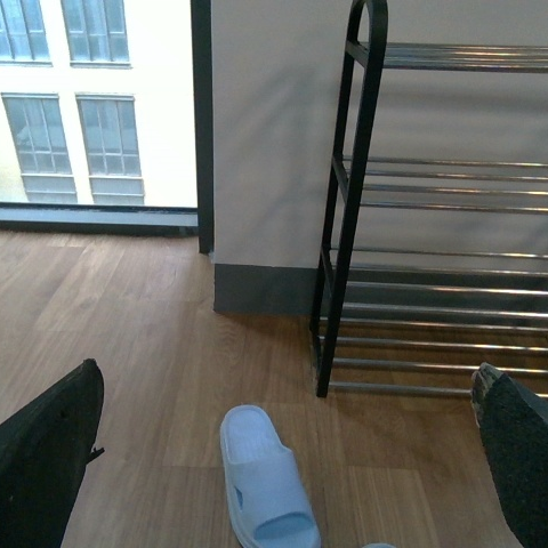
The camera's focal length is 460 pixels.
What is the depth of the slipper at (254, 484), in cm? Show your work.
True size ≈ 9.3 cm
Edge pixels: (227, 493), (297, 471)
Apparent size = √((297 − 227)² + (493 − 471)²) = 73 px
Depth = focal length × true size ÷ apparent size = 460 × 9.3 ÷ 73 = 58.6 cm
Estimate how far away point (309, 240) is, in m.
0.84
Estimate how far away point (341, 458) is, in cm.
66.0
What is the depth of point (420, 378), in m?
0.78
